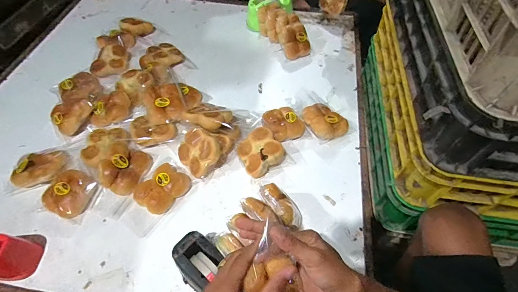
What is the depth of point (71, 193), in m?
0.686
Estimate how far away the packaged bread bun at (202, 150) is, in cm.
75.5
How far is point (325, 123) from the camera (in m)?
0.797
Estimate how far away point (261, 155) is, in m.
0.738
